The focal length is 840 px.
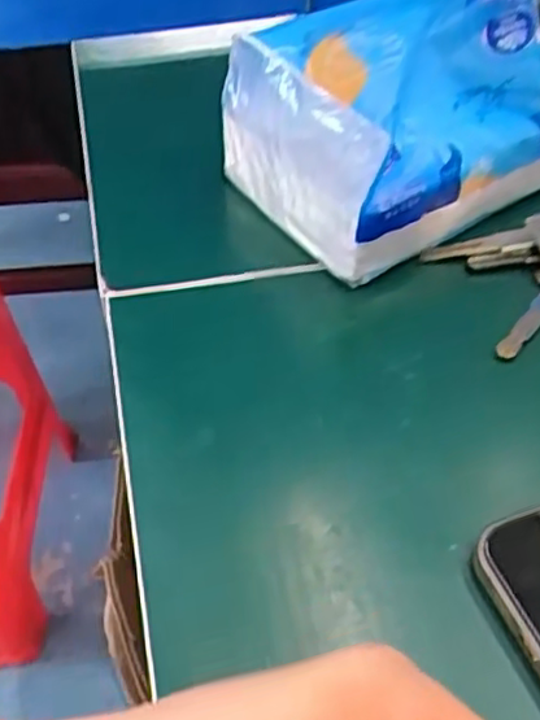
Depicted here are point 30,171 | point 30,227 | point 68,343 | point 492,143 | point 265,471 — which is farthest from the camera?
point 30,227

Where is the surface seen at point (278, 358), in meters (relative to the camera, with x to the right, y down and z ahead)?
(0.003, -0.001, 0.337)

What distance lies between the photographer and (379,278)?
1.174ft

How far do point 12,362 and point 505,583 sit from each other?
84.3 centimetres

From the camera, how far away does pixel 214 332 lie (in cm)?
34.3

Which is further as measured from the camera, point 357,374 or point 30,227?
point 30,227

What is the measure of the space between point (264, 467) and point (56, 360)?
86.6cm

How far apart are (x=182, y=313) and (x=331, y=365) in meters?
0.066

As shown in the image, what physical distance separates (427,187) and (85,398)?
894 mm

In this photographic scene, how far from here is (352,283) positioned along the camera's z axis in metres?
0.352

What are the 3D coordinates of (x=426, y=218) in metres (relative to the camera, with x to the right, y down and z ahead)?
(0.064, -0.058, 0.349)

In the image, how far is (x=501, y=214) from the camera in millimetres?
387

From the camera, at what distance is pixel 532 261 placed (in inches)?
14.29

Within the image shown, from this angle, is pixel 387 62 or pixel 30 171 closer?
pixel 387 62

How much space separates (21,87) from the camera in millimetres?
765

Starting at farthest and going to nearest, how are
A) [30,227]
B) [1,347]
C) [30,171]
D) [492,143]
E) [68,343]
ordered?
[30,227]
[68,343]
[1,347]
[30,171]
[492,143]

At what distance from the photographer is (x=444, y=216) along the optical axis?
355mm

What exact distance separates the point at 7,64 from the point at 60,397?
533 millimetres

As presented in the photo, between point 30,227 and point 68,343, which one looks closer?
point 68,343

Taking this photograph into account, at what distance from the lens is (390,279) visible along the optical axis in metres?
0.360

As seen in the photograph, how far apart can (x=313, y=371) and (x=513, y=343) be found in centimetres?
7.8

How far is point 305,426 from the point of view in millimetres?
319

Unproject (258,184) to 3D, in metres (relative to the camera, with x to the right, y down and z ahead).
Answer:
(-0.005, -0.077, 0.371)
